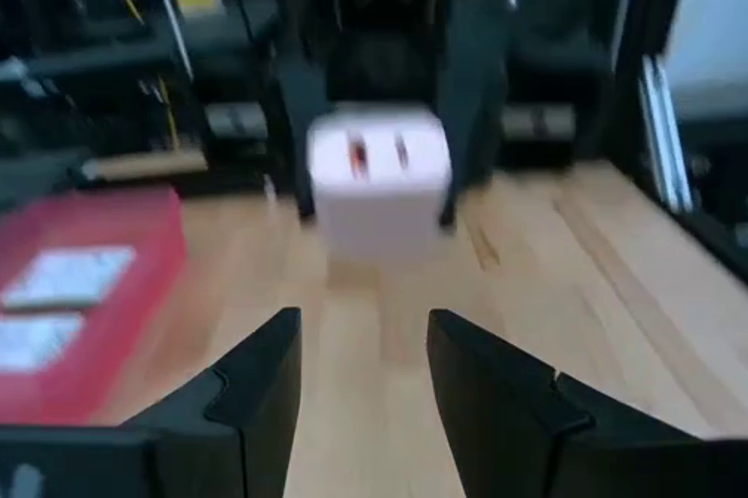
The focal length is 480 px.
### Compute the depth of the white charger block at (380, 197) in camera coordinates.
146 mm

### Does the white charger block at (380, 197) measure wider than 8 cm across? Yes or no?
no

